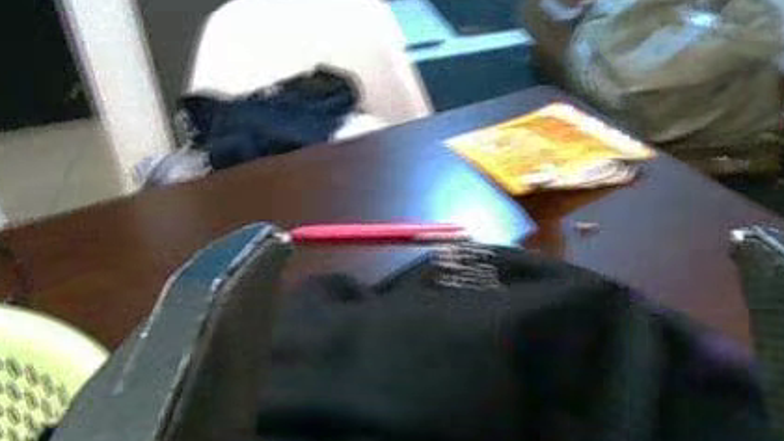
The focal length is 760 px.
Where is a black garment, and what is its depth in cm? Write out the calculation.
Pixel: (298, 112)
Opposite edges: (186, 135), (357, 99)
Size in the image = sqrt((357 - 186)**2 + (135 - 99)**2) = 175 px
Physical size ~ 21.4 cm
Distance = focal length * physical size / size in the image = 760 * 21.4 / 175 = 92.9 cm
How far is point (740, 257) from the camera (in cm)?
11.2
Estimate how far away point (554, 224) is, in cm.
53.1
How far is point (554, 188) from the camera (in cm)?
57.3
